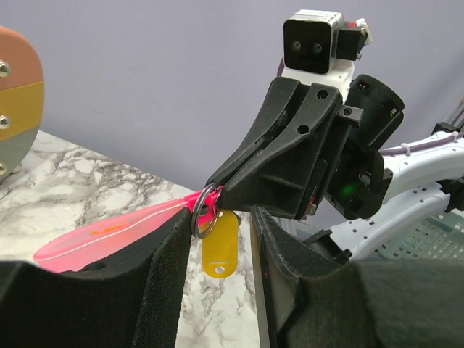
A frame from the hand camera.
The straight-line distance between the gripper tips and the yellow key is 0.039 metres.
